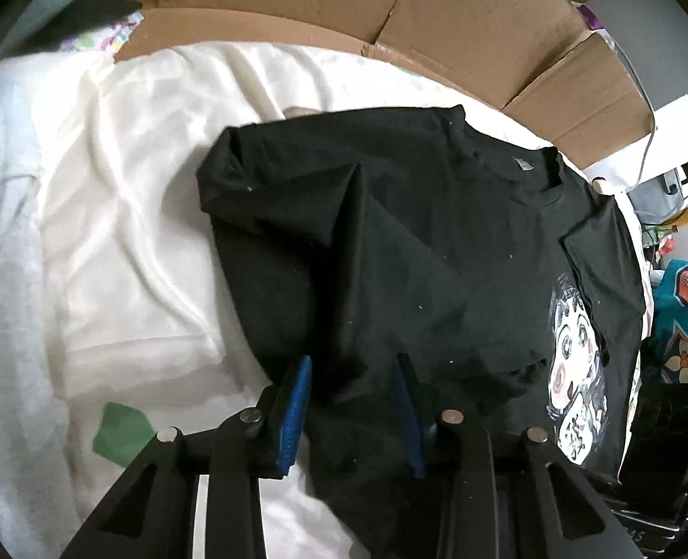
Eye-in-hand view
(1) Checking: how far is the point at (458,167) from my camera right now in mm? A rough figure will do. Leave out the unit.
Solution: 205
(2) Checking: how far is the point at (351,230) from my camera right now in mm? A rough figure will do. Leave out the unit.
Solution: 132
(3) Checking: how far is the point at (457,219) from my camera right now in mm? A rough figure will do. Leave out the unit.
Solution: 189
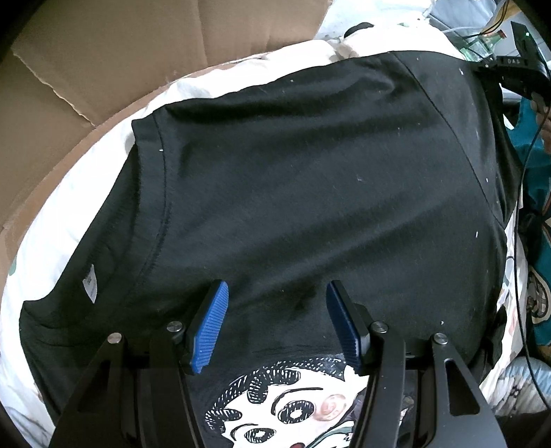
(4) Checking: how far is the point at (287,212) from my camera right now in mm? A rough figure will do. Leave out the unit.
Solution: 138
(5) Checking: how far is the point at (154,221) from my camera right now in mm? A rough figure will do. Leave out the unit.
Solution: 129
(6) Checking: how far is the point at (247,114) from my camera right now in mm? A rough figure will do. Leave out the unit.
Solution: 144
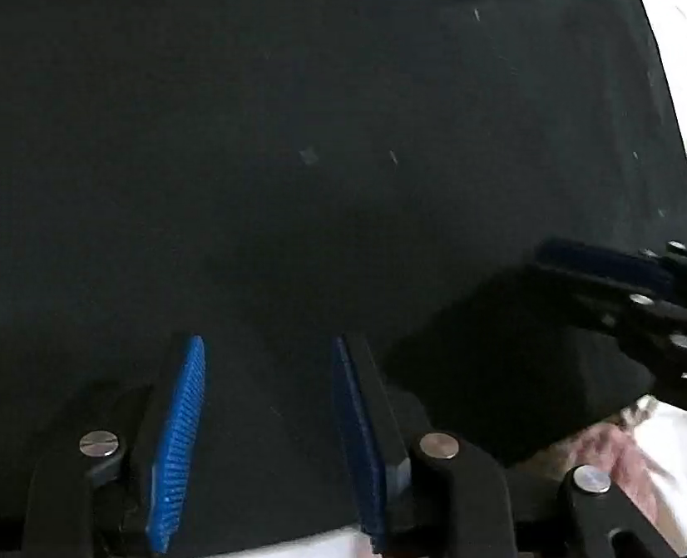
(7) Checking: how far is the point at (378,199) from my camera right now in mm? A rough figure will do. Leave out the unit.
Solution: 224
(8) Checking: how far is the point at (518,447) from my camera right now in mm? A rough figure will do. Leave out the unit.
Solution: 231
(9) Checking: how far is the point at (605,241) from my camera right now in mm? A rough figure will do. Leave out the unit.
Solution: 263
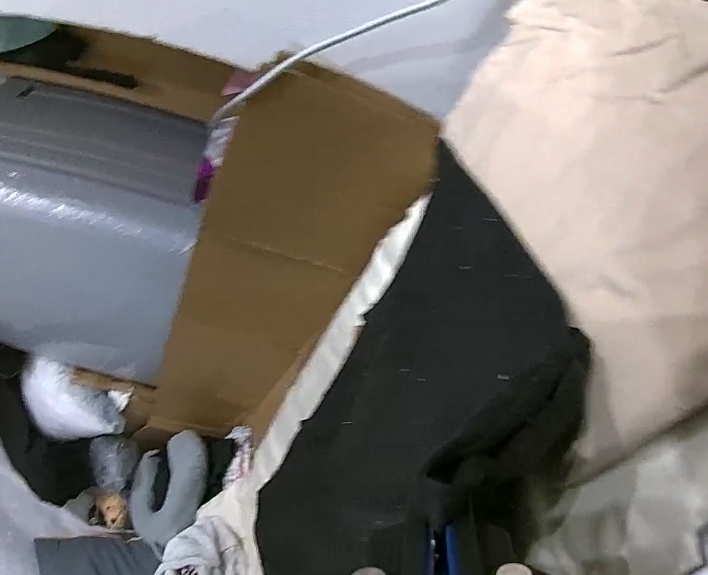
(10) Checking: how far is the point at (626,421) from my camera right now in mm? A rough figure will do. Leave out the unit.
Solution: 153
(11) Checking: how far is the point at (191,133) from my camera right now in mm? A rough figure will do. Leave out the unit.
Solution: 719
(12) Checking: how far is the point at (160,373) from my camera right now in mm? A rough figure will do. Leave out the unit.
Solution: 777
